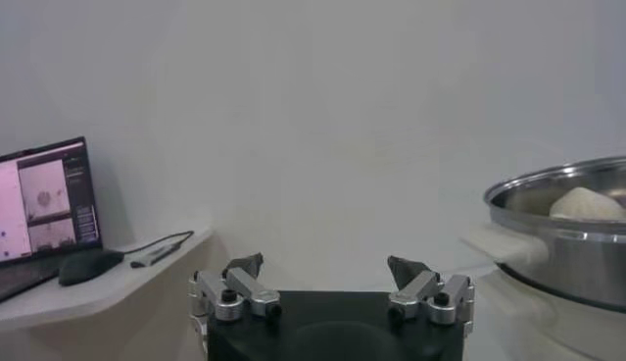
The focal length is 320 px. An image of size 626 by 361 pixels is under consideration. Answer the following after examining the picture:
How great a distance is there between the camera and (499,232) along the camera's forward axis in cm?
34.7

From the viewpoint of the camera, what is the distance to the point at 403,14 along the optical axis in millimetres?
657

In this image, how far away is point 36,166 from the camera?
708mm

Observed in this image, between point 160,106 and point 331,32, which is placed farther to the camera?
point 160,106

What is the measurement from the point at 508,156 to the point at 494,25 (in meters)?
0.263

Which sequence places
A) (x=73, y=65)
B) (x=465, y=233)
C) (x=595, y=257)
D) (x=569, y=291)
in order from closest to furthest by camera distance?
(x=595, y=257) → (x=569, y=291) → (x=465, y=233) → (x=73, y=65)

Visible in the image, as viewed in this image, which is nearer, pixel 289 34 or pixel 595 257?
pixel 595 257

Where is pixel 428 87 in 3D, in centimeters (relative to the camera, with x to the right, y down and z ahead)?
(23.8, -19.1, 66.2)

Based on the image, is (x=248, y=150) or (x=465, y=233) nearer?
(x=465, y=233)

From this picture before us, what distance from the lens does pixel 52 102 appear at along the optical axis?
76.0 cm

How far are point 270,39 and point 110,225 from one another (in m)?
0.580

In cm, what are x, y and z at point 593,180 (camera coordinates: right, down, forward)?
(39.0, 0.1, 44.3)

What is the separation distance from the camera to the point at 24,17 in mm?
747

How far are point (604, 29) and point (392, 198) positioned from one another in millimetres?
514

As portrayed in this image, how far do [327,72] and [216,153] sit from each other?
304 mm

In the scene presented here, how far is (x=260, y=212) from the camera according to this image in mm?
729

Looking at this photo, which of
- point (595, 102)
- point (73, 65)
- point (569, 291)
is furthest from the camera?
point (73, 65)

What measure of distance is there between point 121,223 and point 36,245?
6.75 inches

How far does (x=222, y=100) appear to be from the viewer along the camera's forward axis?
71.2 cm

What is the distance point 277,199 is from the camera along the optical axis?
0.721 metres

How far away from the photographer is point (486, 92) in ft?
2.132

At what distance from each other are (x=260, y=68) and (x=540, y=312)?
2.073 feet

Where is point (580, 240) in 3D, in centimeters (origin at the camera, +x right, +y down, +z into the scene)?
(22.8, 5.1, 27.1)
